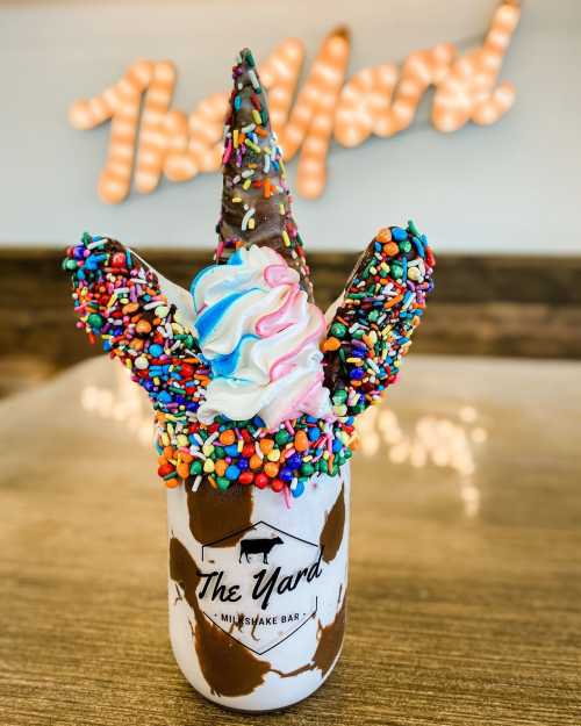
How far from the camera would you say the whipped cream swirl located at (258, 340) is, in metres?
0.428 m

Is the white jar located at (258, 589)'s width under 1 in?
no

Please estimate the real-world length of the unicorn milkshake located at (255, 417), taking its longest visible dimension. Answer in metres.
0.297 m

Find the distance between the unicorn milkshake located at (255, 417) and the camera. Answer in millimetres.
436 mm

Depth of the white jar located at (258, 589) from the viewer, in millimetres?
447 mm

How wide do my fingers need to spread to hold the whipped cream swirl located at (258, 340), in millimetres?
55 mm

